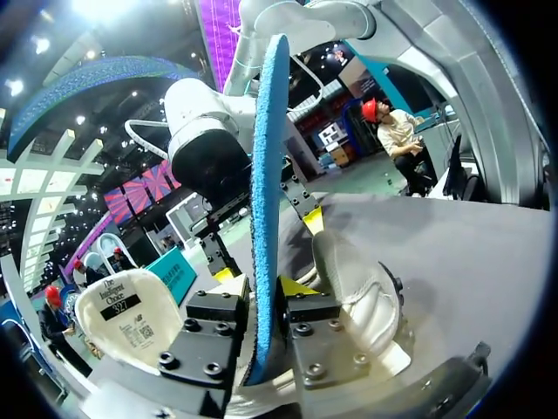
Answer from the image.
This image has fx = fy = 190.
Along the optical axis, what's the offset from the insole @ column 266, row 174 to point column 358, row 189 (centimeters)?
about 274 centimetres

What depth does the camera see point column 140, row 173 at (centimeters)?
about 602 centimetres

Estimate the true distance between point column 224, row 65 and point column 350, row 63. I need it in centimeters.
about 411 centimetres

Give me the depth of point column 185, row 85. I need it in centimeters.
about 24 centimetres

